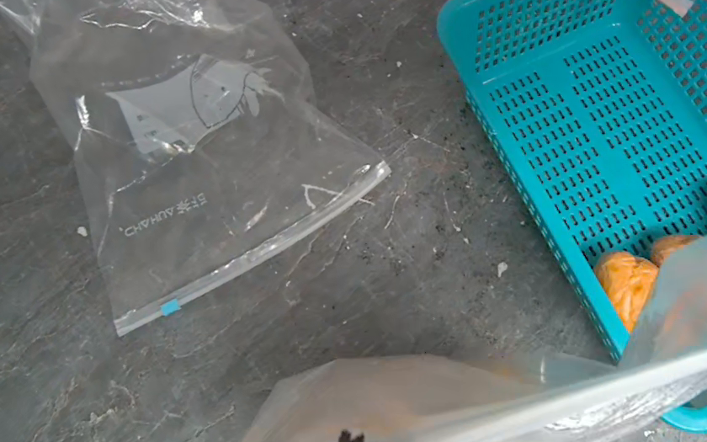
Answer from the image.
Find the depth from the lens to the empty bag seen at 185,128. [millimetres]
542 mm

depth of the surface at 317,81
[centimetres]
56.5 cm

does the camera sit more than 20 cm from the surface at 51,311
yep

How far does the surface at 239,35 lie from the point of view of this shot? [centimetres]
55.0 cm

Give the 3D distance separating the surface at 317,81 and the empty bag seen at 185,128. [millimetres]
136 mm

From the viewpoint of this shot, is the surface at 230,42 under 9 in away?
nope

